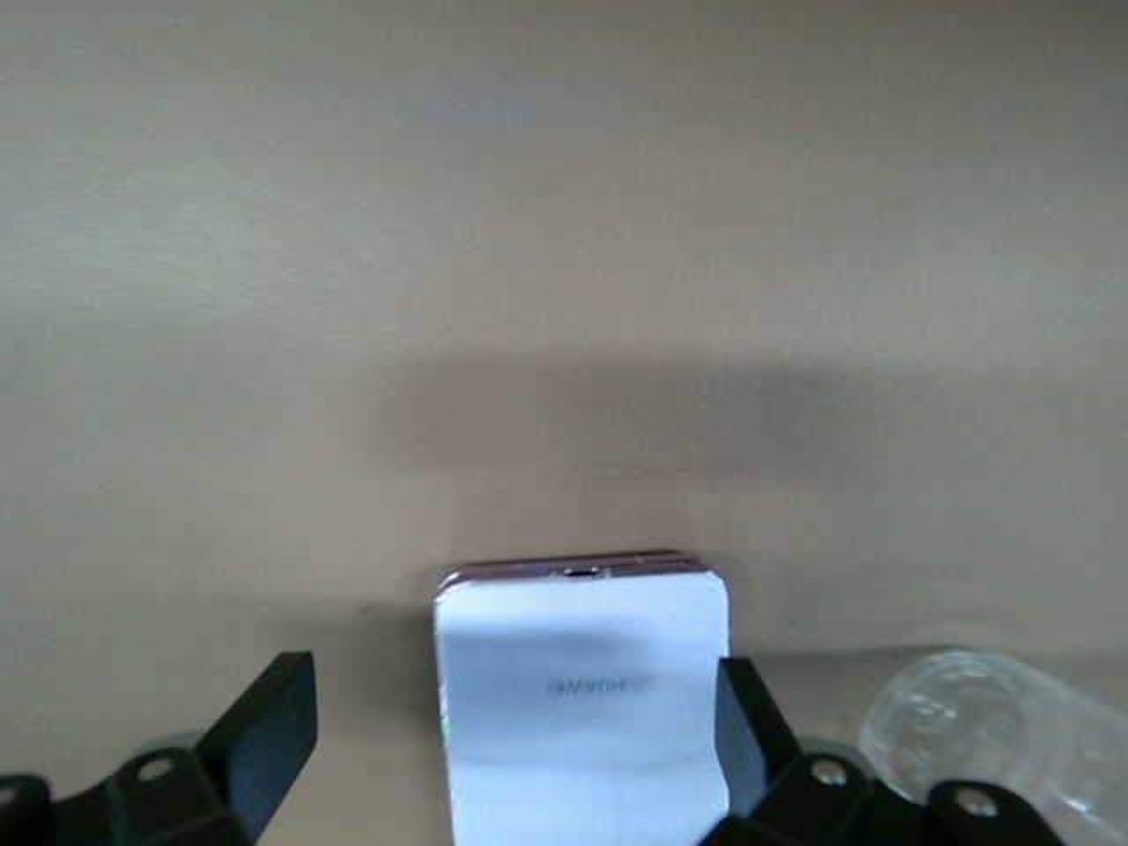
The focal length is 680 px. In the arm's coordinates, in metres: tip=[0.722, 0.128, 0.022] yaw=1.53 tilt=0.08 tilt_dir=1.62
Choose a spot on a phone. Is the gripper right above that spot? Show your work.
Phone: pixel (577, 661)
Going straight down, the gripper lands at: (522, 651)
Error right in the picture ≈ 0.014 m
Error up in the picture ≈ -0.003 m
Picture right, in the arm's axes = (cos(yaw), sin(yaw)) = (cos(1.53), sin(1.53)) = (0.041, 0.999)
Picture up, in the arm's axes = (-sin(yaw), cos(yaw)) = (-0.999, 0.041)
Move = error right · picture right + error up · picture up = 0.014 · (0.041, 0.999) + (-0.003) · (-0.999, 0.041) = (0.004, 0.014) m
Target = tip + move = (0.722, 0.128) + (0.004, 0.014) = (0.726, 0.142) m
Distance to move = √(0.004² + 0.014²) = 0.015 m
Lined up (within 0.02 m)? 0.015 < 0.02, so yes
